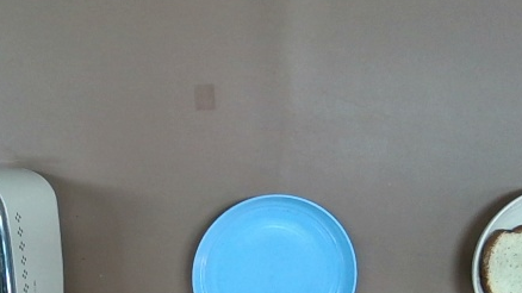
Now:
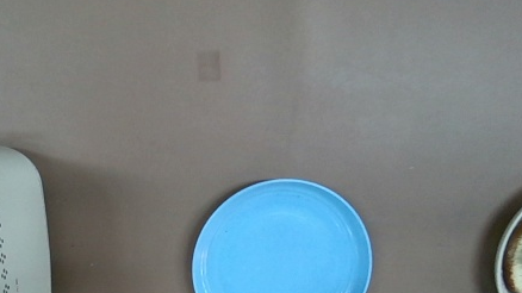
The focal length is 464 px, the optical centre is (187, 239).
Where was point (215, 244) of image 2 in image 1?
[212, 255]
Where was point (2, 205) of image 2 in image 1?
[24, 214]
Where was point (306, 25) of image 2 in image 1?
[289, 61]
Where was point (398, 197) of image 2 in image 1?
[379, 210]
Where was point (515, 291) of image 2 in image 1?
out of view
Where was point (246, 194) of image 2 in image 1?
[239, 209]
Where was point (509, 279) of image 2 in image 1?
[486, 285]
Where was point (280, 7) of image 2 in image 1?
[266, 46]
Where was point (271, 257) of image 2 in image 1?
[264, 267]
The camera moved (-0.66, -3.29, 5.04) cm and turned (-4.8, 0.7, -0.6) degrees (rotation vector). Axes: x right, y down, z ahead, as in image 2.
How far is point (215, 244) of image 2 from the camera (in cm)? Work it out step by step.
Match in image 1: (212, 255)
Lens distortion: small
Without the rotation = (212, 255) rotated by (4.8, -0.7, 0.6) degrees = (206, 216)
Disparity in y = 216 - 244 = -28 px
Pixels from centre = 216 - 239 = -23 px
Depth = (focal length · move down - pixels from centre · move ahead) / disparity = (464 · (-3.29) - (-23) · 5.04) / (-28) = (-1526.56 - (-115.92)) / (-28) = -1410.64 / (-28) = 50.4 cm
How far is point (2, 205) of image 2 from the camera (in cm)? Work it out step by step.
Match in image 1: (24, 214)
Lens distortion: small
Without the rotation = (24, 214) rotated by (4.8, -0.7, 0.6) degrees = (17, 173)
Disparity in y = 173 - 205 = -32 px
Pixels from centre = 173 - 239 = -66 px
Depth = (focal length · move down - pixels from centre · move ahead) / disparity = (464 · (-3.29) - (-66) · 5.04) / (-32) = (-1526.56 - (-332.64)) / (-32) = -1193.92 / (-32) = 37.3 cm
